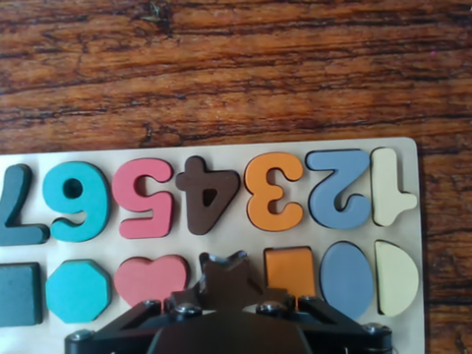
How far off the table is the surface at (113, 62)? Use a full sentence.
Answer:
Measured up from the table, the surface at (113, 62) is at 0.0 centimeters.
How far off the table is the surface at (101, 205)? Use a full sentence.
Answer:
Measured up from the table, the surface at (101, 205) is at 2.0 centimeters.
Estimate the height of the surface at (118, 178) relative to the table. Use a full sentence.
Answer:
Measured up from the table, the surface at (118, 178) is at 1.8 centimeters.
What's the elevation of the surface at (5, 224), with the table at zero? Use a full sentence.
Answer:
Relative to the table, the height of the surface at (5, 224) is 2.0 centimeters.
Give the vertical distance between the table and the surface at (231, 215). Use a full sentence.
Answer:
The surface at (231, 215) is 1.6 centimeters above the table.
